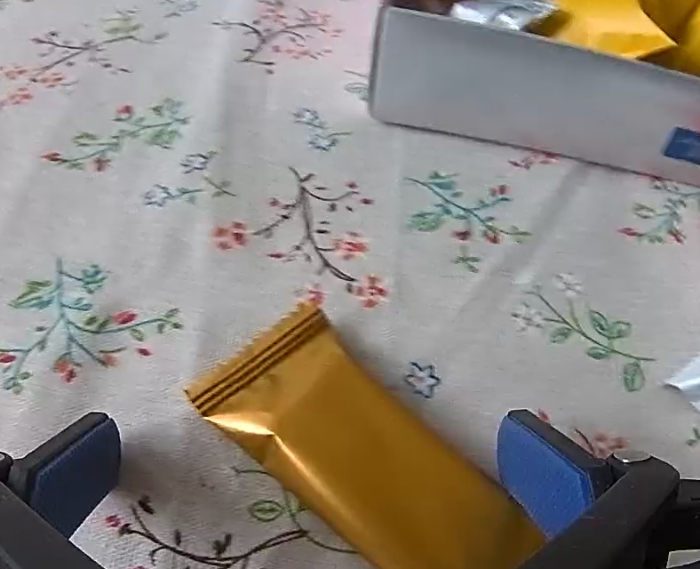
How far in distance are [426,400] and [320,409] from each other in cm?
3.1

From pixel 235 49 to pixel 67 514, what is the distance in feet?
0.667

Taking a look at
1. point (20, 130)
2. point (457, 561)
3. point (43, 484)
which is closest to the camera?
point (43, 484)

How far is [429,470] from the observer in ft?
0.484

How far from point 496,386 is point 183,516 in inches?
3.46

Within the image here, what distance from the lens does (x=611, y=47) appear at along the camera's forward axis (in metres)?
0.211

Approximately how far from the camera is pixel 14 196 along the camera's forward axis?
0.654 feet

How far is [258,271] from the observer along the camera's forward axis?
192 millimetres

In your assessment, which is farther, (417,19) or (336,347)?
(417,19)

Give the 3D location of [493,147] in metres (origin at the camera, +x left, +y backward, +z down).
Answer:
(-0.053, -0.236, -0.050)

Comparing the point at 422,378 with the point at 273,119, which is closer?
the point at 422,378

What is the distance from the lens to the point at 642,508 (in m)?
0.083

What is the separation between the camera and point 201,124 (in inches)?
8.95

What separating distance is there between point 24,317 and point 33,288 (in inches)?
0.41

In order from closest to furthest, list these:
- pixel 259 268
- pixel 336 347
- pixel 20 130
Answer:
pixel 336 347 < pixel 259 268 < pixel 20 130

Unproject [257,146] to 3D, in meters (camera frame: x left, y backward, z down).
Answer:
(0.032, -0.224, -0.048)

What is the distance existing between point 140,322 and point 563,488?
0.391 ft

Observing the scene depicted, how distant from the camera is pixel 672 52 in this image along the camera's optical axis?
20.1cm

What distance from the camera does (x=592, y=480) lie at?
101mm

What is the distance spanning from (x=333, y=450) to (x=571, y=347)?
0.080m

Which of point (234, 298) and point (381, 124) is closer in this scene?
point (234, 298)

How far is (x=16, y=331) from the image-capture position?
17.0cm

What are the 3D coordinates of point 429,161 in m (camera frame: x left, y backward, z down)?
(-0.028, -0.228, -0.043)
